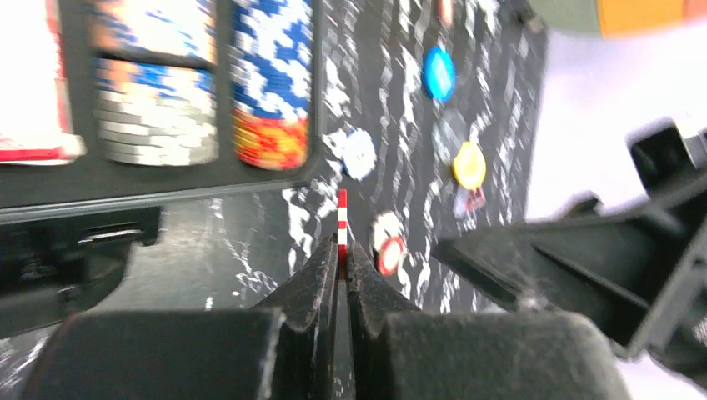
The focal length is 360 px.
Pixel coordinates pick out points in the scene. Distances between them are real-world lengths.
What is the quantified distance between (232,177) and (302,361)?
0.130 m

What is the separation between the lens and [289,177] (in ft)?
0.625

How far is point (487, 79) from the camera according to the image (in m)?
0.458

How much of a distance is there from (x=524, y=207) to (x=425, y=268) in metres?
0.330

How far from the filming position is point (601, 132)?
60.6 cm

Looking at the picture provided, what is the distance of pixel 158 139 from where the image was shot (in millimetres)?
126

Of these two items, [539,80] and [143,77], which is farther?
[539,80]

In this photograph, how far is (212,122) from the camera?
0.486ft

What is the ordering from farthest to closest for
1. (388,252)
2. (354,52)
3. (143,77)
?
(388,252) → (354,52) → (143,77)

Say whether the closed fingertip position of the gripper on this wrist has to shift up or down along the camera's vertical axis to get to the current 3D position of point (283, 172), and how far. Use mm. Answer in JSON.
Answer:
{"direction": "up", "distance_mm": 34}

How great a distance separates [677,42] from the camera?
0.535 m

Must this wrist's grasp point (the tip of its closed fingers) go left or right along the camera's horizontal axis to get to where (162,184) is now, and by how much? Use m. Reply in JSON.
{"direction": "left", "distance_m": 0.071}

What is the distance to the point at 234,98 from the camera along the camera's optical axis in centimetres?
16.0

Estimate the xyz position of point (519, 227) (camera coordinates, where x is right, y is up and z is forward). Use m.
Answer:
(0.082, -0.012, 0.170)

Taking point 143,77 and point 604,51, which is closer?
point 143,77

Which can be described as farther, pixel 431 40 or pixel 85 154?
pixel 431 40

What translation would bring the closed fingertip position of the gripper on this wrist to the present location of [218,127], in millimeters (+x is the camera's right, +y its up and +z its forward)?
(-54, 51, 7)

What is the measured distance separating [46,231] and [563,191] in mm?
727

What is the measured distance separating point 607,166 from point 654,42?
0.196 meters

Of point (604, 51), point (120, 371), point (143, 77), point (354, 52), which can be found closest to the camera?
point (120, 371)

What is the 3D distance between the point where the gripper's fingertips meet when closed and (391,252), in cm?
20.9

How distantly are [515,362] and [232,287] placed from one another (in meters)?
0.226

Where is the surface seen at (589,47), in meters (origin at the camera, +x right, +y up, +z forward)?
(0.415, 0.267, 0.608)

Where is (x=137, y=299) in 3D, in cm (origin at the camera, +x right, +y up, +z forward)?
(-11.3, -5.2, 19.3)

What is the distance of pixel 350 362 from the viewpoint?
338mm

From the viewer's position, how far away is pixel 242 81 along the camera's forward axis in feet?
0.520

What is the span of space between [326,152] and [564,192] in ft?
1.826
